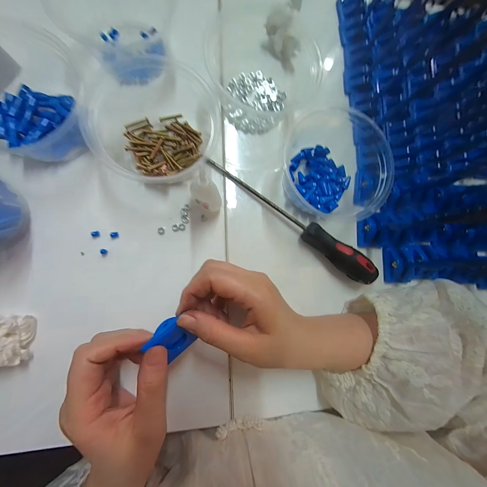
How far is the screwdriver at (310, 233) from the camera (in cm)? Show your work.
Opposite edges: (207, 159), (369, 284)
True span across the line of sight ~ 23.2 cm
Span in pixels = sqrt((369 - 207)**2 + (284 - 159)**2) = 205 px
Focal length ~ 220 px
Distance from the camera = focal length * true span / span in pixels = 220 * 23.2 / 205 = 24.9 cm
